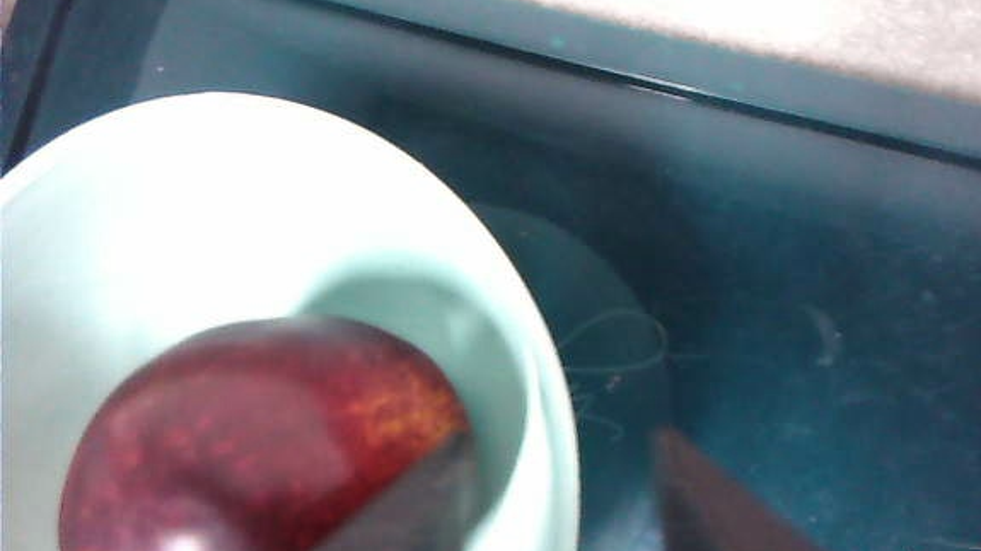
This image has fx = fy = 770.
### Is the bowl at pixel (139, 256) at a distance of less than 4 centimetres from the tips of the gripper fingers? Write 1 for yes and 0 for no.
0

### How far away from the viewer does the plum sit?
10.9 centimetres

### What is the depth gap between the gripper fingertips and the tray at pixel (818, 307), along the approach direction only?
3.3 centimetres

### Lateral shift needed to align the end effector with the tray?
Right 4.9 centimetres

### Does the plum sit on the left-hand side of the gripper in this picture? Write 1 for yes and 0 for no.
1

### To center the gripper's aim on the tray, which vertical direction in the camera picture?
Up

